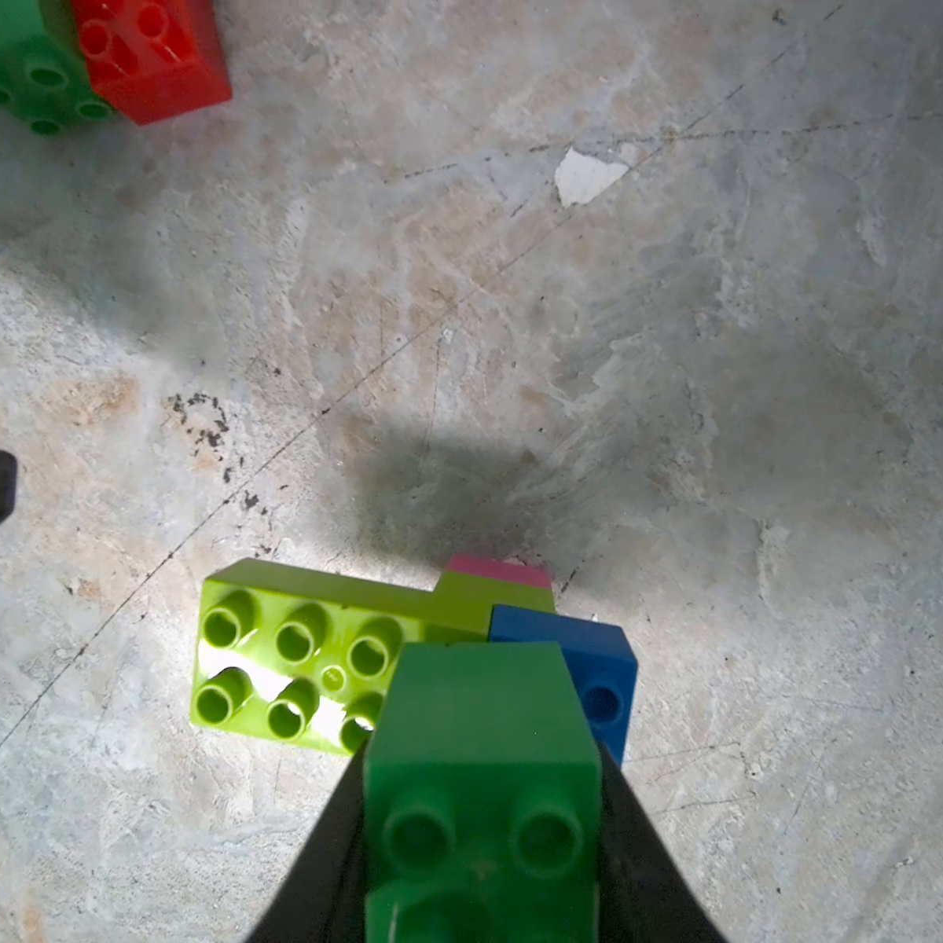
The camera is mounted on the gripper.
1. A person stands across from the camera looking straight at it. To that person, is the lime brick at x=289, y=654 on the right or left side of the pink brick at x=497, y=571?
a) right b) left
a
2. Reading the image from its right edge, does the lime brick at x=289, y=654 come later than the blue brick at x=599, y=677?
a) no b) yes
b
